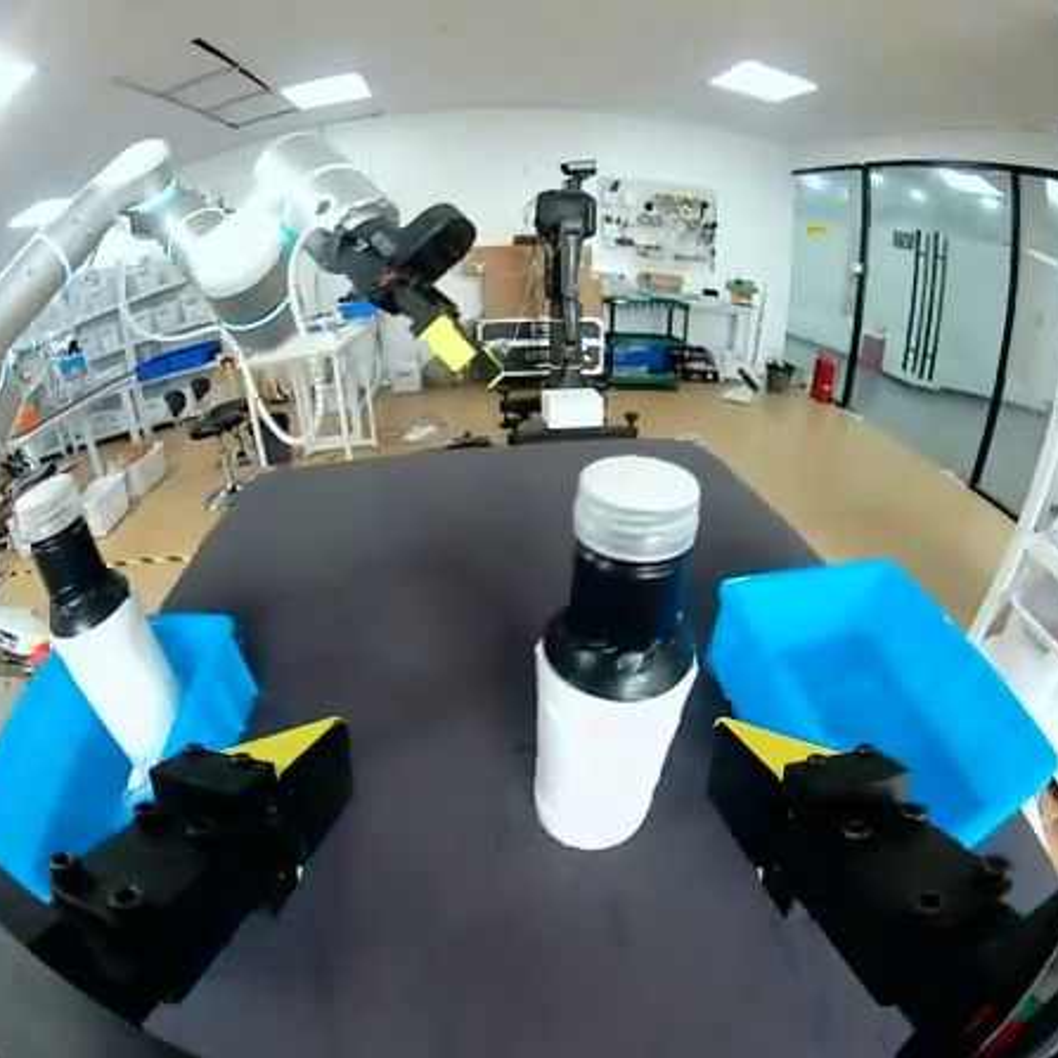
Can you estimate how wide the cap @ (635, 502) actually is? 3.8 cm
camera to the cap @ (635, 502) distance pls 14.7 cm
